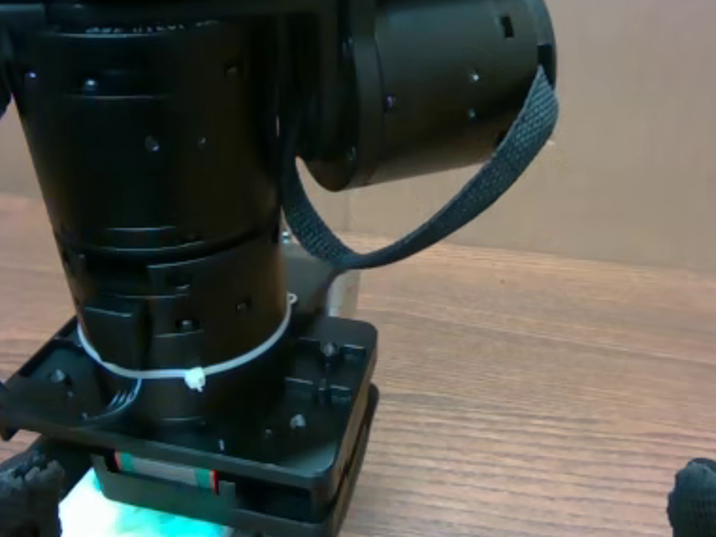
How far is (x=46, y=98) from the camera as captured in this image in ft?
0.404

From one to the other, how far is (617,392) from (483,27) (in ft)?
1.105

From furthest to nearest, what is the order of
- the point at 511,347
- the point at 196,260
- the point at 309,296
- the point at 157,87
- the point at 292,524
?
the point at 511,347 > the point at 309,296 > the point at 292,524 > the point at 196,260 > the point at 157,87

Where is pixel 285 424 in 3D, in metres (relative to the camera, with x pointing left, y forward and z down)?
(0.020, 0.171, 0.043)

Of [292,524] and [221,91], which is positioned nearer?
[221,91]

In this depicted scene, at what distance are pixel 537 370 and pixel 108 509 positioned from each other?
0.327 metres

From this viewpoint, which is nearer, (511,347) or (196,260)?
(196,260)

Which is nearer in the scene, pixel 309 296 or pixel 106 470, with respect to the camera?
pixel 106 470

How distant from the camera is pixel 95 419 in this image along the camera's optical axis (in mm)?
169

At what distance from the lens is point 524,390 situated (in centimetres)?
41.4

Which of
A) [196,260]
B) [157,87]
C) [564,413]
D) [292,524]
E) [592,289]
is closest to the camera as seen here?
[157,87]

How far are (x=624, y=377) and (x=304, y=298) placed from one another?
30.4 centimetres

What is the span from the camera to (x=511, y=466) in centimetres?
35.1

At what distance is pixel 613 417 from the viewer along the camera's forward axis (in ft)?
1.282

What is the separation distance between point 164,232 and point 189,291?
1.6 centimetres

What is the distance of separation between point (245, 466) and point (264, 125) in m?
0.087

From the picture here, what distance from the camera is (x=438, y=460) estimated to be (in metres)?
0.355

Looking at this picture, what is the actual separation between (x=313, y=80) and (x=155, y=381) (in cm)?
8.5

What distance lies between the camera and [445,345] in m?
0.464

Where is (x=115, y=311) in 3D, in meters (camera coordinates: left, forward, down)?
(0.057, 0.145, 0.010)

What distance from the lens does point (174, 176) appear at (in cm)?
13.1

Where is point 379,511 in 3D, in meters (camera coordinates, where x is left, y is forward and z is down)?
(-0.012, 0.322, 0.128)

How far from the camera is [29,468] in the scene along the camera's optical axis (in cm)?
9.0
